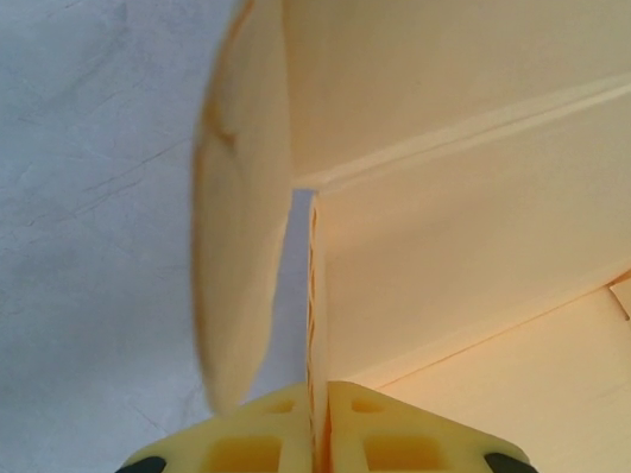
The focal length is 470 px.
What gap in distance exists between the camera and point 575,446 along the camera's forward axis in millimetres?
185

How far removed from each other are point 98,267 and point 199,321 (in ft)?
0.155

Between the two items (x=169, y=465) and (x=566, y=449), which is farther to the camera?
(x=566, y=449)

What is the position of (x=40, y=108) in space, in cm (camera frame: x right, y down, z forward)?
(-12.3, -5.7, 20.7)

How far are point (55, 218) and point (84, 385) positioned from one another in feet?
0.229

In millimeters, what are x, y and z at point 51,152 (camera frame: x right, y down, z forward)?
(-115, -37, 202)

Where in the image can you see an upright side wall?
[492, 243]

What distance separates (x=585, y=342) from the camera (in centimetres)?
19.7

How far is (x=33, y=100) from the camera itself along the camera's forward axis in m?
0.208

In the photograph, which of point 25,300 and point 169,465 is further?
point 25,300

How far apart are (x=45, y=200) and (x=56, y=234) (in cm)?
1.6

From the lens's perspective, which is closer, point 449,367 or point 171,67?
point 449,367

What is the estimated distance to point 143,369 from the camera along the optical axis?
182 mm

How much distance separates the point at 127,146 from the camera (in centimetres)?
20.6

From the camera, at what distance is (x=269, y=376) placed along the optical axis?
0.186 m

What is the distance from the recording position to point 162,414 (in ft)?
0.587

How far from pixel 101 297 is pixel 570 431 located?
0.197 meters

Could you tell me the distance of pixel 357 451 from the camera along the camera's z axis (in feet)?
0.212
